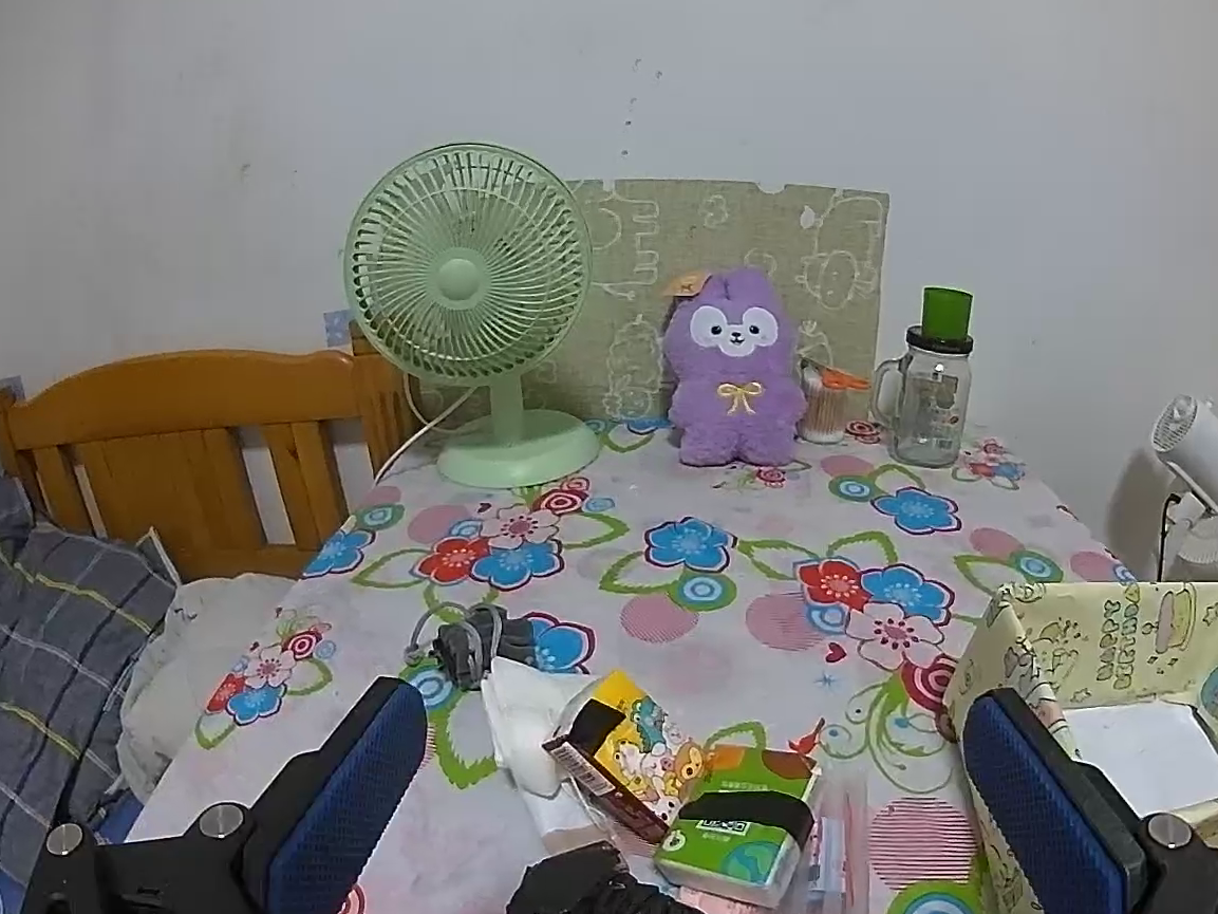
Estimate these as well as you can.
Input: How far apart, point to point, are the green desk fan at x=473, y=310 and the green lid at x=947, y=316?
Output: 451 millimeters
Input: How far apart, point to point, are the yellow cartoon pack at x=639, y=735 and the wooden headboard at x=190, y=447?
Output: 845 millimeters
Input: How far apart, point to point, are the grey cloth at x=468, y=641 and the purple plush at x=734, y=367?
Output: 396 millimeters
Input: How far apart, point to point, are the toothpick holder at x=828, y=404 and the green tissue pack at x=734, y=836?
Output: 534 millimeters
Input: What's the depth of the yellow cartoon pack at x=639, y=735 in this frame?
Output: 284 millimeters
